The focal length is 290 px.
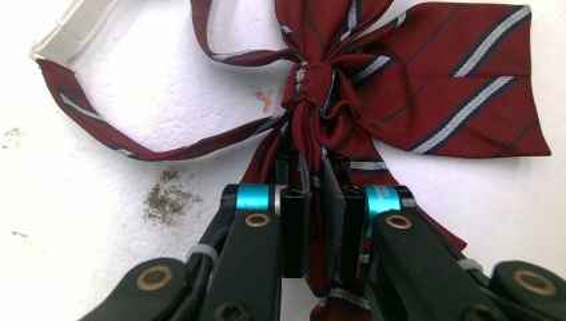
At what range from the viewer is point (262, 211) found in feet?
0.24

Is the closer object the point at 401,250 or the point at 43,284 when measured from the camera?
the point at 401,250

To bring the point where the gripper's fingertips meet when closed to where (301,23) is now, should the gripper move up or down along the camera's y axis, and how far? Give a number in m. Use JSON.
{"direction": "up", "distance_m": 0.055}

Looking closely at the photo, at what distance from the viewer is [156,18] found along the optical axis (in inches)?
4.97

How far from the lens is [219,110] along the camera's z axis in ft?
0.40

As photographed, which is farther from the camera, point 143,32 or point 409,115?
point 143,32

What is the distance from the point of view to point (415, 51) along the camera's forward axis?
0.10 meters

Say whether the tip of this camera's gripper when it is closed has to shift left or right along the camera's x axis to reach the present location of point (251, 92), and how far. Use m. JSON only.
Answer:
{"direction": "left", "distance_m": 0.023}

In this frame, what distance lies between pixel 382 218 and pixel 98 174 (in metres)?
0.11

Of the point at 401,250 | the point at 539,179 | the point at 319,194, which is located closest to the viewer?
the point at 401,250

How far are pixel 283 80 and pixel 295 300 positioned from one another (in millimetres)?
82

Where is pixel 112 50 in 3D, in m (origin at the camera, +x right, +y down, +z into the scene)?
(-0.074, -0.048, 0.126)

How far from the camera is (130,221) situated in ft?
0.39

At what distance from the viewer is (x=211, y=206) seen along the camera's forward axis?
11.8cm

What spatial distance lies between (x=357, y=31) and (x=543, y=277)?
0.277ft

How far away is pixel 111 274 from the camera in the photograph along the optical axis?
0.12 meters

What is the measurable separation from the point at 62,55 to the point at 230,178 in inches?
3.54

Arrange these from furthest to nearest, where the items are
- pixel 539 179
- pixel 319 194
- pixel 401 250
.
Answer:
pixel 539 179 → pixel 319 194 → pixel 401 250

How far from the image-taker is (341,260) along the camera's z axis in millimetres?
81

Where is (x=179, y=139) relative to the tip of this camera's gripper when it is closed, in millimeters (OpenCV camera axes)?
(-53, -16, 7)

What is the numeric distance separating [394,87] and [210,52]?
0.07 metres

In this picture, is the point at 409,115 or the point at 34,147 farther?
the point at 34,147

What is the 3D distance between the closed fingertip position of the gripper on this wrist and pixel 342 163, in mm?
26

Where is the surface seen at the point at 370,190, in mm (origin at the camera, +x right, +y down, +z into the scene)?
(23, 8, 78)

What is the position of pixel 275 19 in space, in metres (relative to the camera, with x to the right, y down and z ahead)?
(-0.003, -0.058, 0.120)

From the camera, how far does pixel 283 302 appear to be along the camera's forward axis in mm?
107

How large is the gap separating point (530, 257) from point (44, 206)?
0.20 metres
